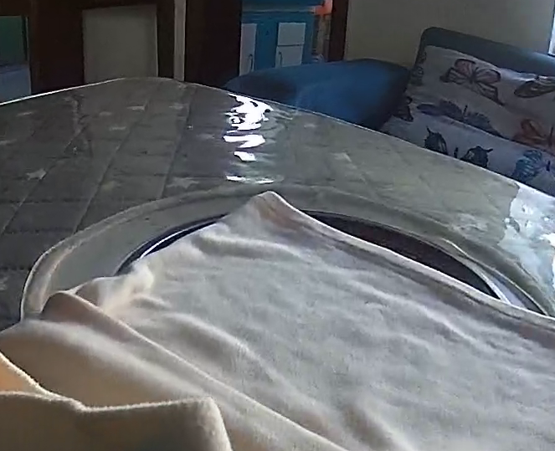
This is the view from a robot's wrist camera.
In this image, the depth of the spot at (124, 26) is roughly 304.4 cm.
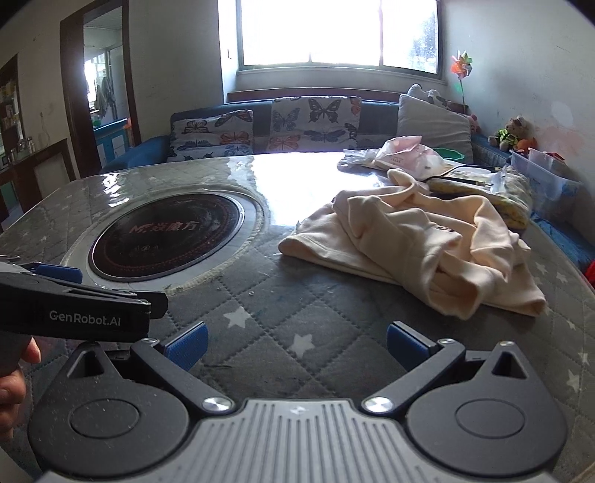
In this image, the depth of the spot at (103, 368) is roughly 6.1 cm.
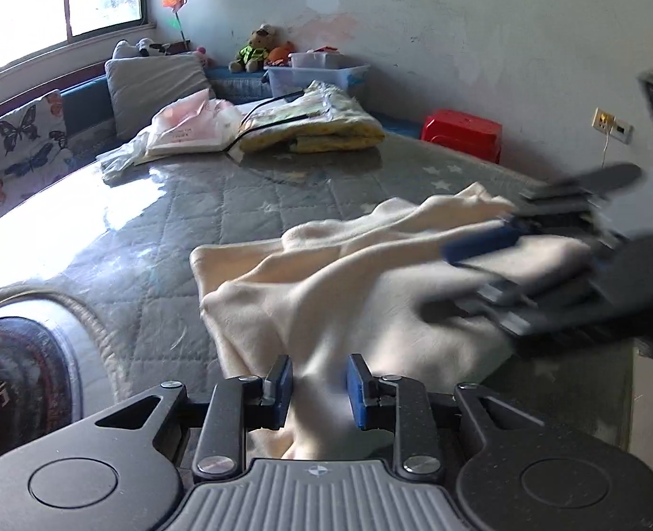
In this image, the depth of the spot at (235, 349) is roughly 16.7 cm.
